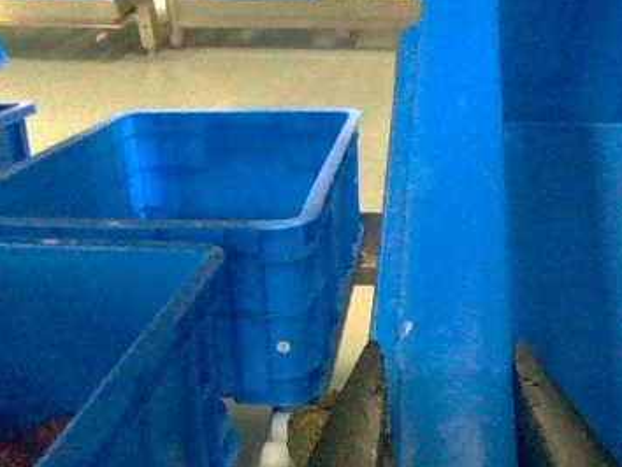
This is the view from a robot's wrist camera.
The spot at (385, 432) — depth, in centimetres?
roughly 8.1 cm
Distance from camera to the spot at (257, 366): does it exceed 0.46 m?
yes
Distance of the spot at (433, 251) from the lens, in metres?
roughly 0.101 m
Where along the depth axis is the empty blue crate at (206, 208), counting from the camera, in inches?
roughly 39.1 in
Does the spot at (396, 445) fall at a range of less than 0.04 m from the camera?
no
